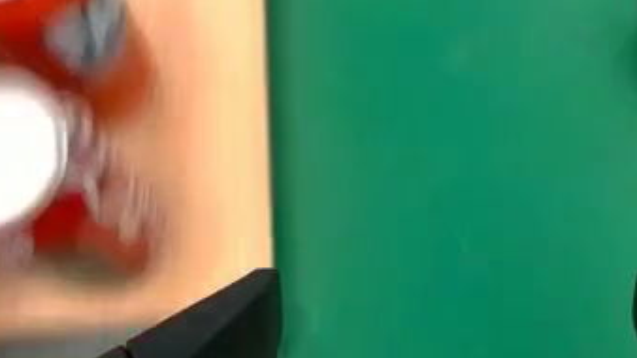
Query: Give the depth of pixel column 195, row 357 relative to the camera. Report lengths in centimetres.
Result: 7.4cm
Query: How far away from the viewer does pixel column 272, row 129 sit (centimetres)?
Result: 40.5cm
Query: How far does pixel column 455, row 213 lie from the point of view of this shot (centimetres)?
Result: 39.2cm
